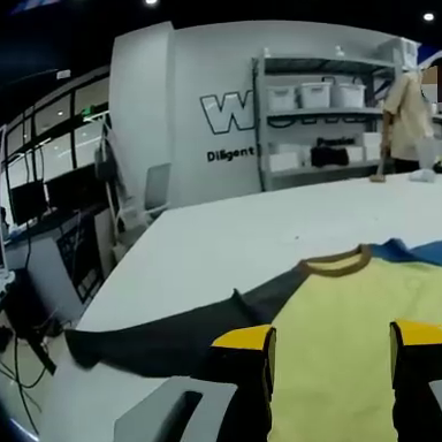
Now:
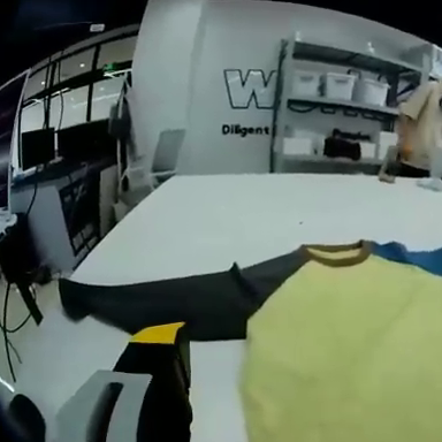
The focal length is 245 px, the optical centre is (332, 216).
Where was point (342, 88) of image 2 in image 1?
[318, 96]
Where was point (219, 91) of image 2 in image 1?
[198, 119]
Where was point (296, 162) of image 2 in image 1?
[285, 178]
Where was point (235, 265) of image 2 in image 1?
[236, 291]
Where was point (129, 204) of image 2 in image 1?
[126, 245]
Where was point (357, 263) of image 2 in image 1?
[358, 269]
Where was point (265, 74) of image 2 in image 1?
[241, 95]
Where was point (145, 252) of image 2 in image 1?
[147, 291]
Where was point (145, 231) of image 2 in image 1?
[144, 271]
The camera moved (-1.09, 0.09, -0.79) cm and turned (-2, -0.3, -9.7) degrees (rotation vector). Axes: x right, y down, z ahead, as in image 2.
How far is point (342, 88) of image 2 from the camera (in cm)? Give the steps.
Match in image 1: (318, 96)
Lens distortion: too large to triangulate
Depth by eye ≈ 201.4 cm
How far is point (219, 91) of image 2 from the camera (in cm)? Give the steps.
Match in image 1: (198, 119)
Lens distortion: too large to triangulate
Depth by eye ≈ 213.4 cm
